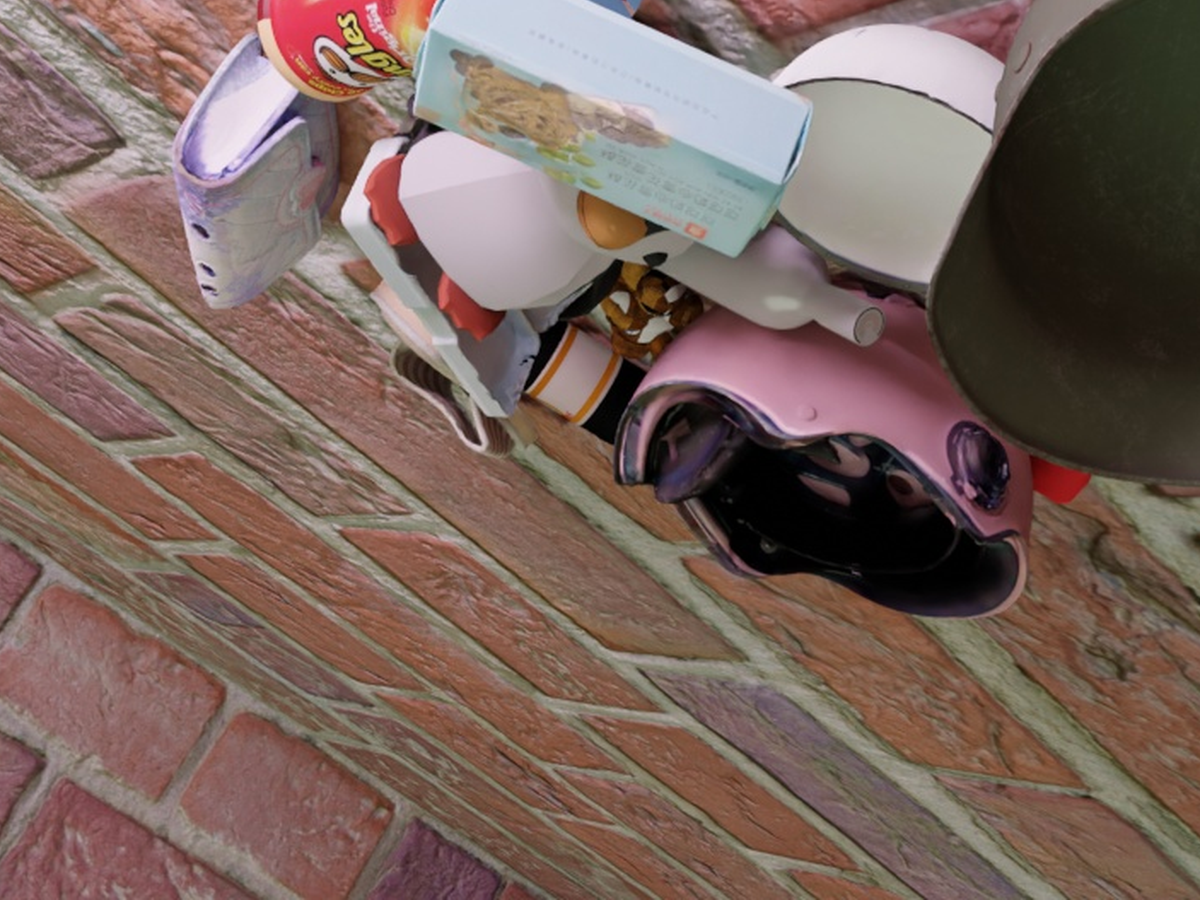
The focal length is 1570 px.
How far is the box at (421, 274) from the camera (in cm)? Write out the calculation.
Opposite edges: (356, 175), (524, 381)
True size ≈ 16.2 cm
Size in pixels = √((524 - 356)² + (381 - 175)²) = 266 px
Depth = focal length × true size / size in pixels = 1570 × 16.2 / 266 = 95.6 cm
